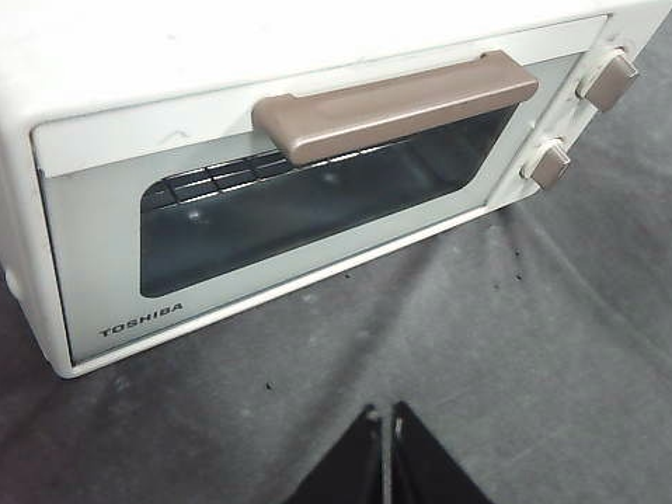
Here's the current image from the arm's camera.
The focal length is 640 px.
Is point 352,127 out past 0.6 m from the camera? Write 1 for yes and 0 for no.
0
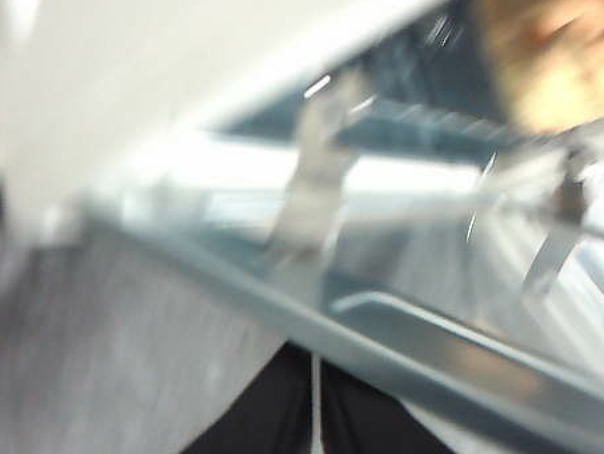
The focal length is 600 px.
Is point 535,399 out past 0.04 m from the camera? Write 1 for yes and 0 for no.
1
